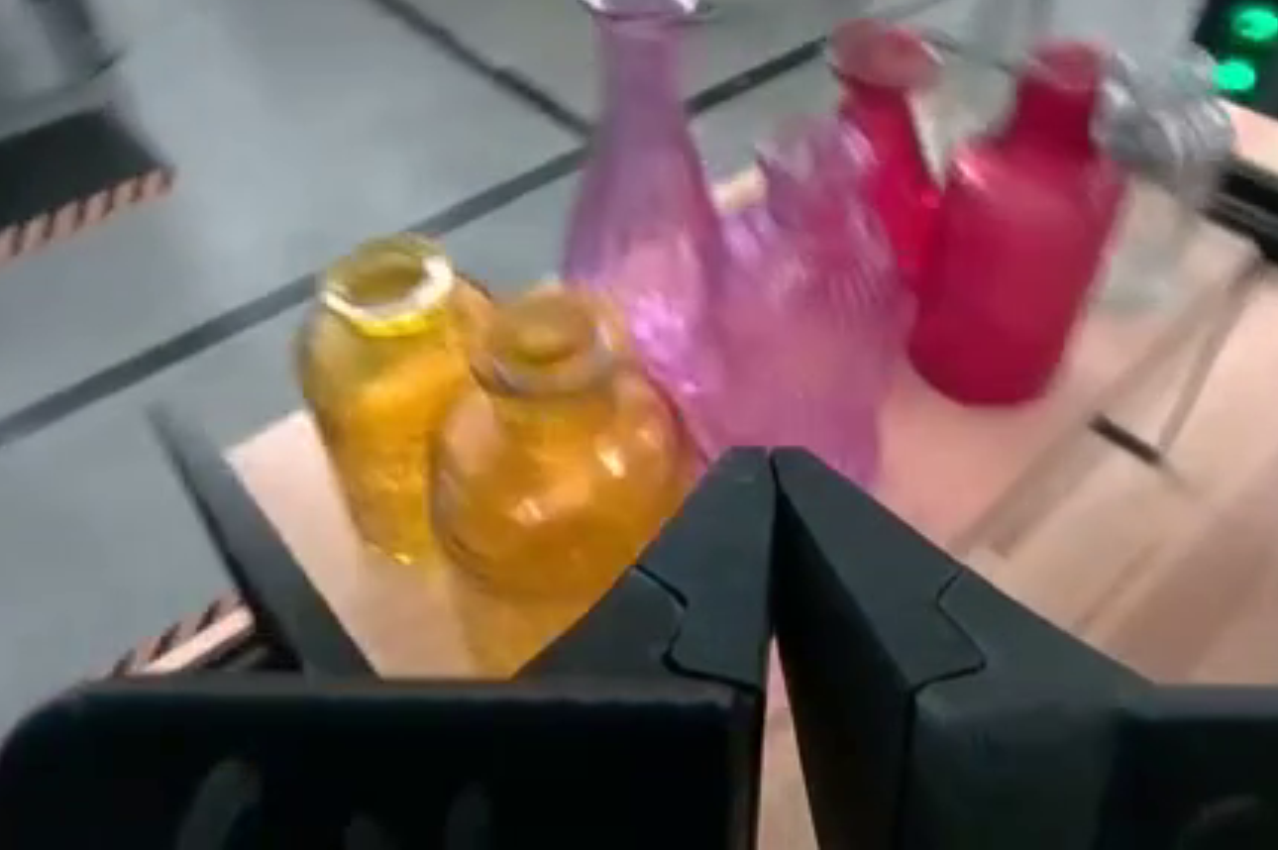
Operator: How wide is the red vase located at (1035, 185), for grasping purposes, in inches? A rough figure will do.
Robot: I'd put it at 2 in.
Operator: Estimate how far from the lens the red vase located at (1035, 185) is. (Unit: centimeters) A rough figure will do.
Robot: Estimated at 30 cm.
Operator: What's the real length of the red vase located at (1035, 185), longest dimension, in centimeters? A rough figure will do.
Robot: I'd say 13 cm.
